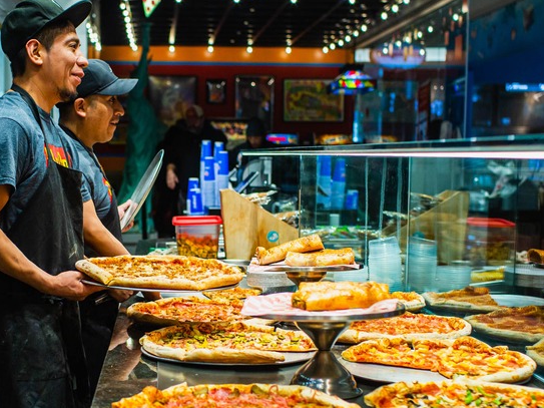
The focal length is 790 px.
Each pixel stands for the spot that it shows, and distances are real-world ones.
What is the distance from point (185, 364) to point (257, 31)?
45.7 ft

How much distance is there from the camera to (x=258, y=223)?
170 inches

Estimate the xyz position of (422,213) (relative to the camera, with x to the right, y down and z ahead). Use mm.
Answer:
(673, 40, 3507)

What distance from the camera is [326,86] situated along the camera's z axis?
18433mm

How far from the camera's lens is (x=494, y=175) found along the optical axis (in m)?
3.92

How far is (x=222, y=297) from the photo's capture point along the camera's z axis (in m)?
3.33

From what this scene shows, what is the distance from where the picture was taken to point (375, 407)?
1810mm

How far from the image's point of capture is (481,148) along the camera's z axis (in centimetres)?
163

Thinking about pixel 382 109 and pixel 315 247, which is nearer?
pixel 315 247

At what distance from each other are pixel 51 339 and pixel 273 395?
104 centimetres

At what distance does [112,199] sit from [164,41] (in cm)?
1435

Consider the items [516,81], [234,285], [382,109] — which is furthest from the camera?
[382,109]

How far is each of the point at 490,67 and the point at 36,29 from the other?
36.7ft

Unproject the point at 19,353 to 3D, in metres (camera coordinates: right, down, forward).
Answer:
(-0.81, 0.48, 2.56)

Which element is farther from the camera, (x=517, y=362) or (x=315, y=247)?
(x=315, y=247)

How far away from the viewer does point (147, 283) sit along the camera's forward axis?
2.54 meters

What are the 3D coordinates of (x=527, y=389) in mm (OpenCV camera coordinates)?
(639, 464, 1952)

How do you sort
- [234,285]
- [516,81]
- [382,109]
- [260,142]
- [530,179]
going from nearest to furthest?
1. [234,285]
2. [530,179]
3. [260,142]
4. [516,81]
5. [382,109]

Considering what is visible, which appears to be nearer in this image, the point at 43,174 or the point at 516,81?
the point at 43,174

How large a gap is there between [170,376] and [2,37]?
1320mm

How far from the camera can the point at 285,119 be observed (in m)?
18.6

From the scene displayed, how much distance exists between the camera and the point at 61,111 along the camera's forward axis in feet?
12.3

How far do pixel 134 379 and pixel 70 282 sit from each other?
21.6 inches
